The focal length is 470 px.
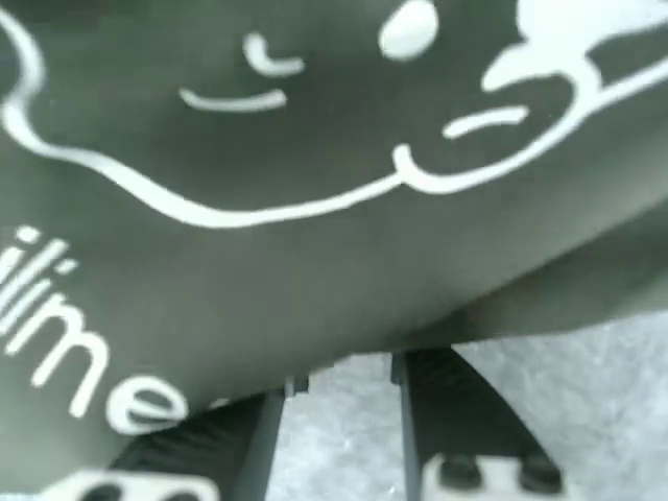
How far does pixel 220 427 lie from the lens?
0.092 meters

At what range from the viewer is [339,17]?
96mm

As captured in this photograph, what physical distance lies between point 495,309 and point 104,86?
0.105 metres

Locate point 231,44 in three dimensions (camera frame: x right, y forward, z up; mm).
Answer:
(-21, 99, 43)

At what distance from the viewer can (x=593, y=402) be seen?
5.71 inches

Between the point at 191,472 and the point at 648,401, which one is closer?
the point at 191,472

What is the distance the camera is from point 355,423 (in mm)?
146

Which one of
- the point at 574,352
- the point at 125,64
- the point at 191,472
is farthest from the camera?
the point at 574,352

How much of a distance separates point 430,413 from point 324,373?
0.051 meters

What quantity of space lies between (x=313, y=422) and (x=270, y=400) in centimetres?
4.2

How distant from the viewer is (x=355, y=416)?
0.476 ft

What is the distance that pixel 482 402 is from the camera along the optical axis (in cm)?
9.7

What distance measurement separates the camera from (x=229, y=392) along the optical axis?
4.42 inches

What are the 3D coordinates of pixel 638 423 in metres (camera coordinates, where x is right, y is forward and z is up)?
(0.097, 0.149, -0.054)

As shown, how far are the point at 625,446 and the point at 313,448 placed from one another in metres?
0.101

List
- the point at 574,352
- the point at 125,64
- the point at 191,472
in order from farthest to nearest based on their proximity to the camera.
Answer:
the point at 574,352 > the point at 125,64 > the point at 191,472

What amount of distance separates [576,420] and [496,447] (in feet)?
0.268

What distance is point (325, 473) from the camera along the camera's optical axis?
15.5 cm

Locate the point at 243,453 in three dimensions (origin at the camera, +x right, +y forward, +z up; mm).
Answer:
(-16, 85, -36)

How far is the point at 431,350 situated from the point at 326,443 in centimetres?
5.3

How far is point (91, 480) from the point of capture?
0.240 ft

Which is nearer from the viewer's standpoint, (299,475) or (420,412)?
(420,412)

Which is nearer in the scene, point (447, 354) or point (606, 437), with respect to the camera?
point (447, 354)
